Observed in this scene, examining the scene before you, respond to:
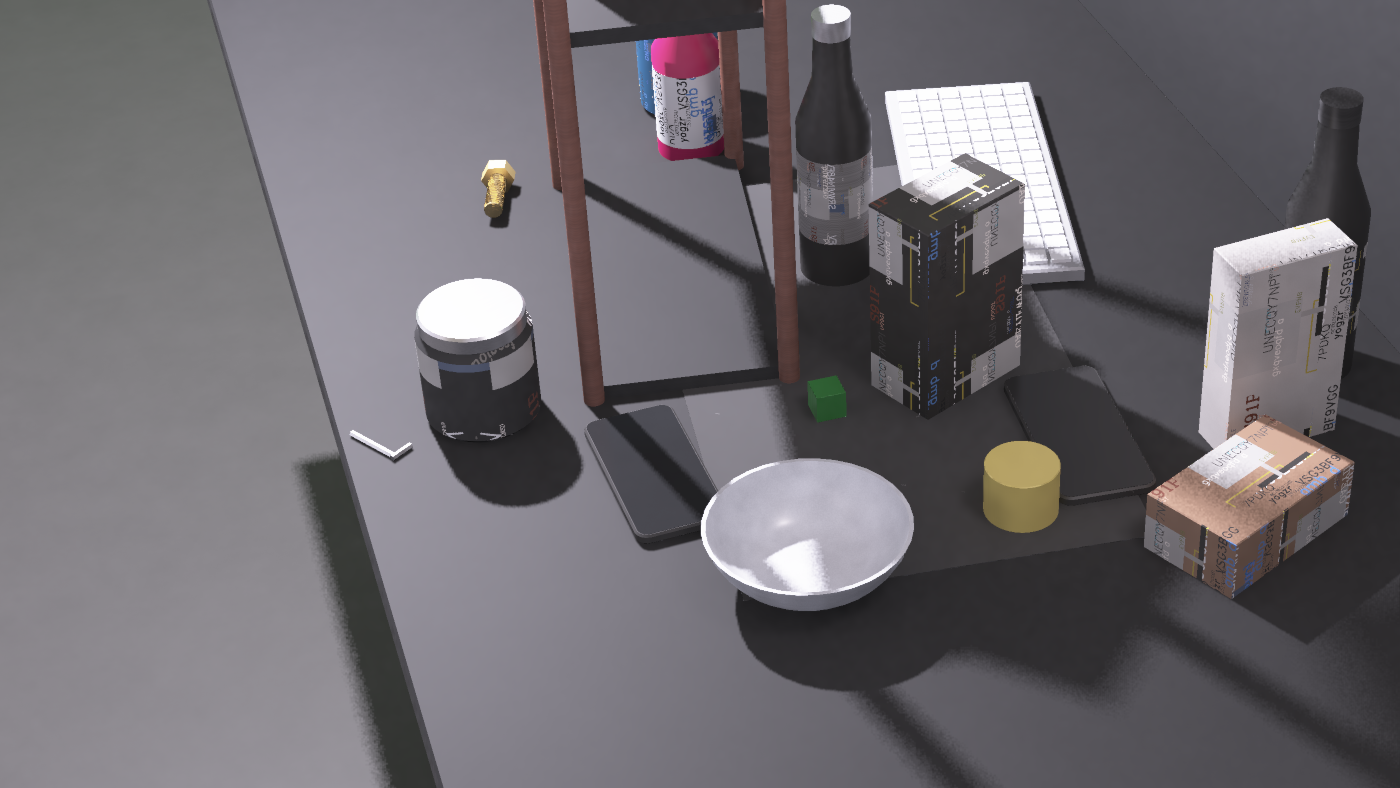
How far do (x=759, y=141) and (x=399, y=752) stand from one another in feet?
2.624

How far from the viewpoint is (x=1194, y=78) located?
2451 mm

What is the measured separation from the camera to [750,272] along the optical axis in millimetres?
2011

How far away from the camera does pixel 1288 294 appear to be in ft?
5.684

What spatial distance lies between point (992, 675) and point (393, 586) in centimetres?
42.4

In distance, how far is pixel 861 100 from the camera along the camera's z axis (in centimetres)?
193.4

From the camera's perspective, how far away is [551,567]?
1.751m

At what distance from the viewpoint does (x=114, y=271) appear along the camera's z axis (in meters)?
3.347

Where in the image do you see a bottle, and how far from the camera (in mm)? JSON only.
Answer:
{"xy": [687, 96], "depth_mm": 2134}

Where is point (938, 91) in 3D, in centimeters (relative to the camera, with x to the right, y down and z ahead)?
(21.3, -27.0, 222.2)

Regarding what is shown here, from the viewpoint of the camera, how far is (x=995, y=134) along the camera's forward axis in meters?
2.152

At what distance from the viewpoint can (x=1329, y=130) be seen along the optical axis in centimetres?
176.1

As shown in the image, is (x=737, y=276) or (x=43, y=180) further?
(x=43, y=180)

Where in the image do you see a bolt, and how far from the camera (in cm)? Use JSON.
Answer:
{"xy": [496, 185], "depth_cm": 212.6}

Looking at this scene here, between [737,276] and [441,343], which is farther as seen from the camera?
[737,276]

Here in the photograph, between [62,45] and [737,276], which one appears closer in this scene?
[737,276]

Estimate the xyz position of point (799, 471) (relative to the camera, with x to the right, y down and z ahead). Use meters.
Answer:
(0.070, 0.055, 1.762)

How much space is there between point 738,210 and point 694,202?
0.040 m

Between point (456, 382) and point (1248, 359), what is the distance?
57.2 cm
